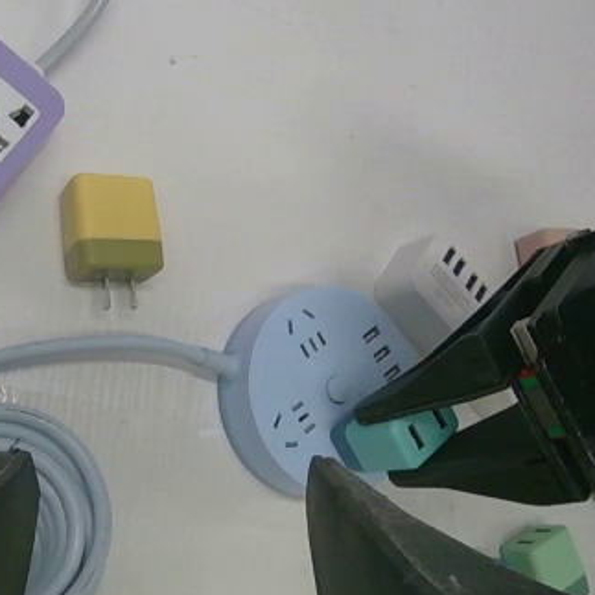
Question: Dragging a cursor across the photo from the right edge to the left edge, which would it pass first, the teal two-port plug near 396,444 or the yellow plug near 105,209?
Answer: the teal two-port plug

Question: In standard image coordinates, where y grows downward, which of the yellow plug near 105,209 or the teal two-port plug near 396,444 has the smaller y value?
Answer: the yellow plug

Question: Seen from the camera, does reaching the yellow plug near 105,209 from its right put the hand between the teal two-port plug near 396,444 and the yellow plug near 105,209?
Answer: yes

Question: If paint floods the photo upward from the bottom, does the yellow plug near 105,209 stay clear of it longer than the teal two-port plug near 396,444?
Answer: yes

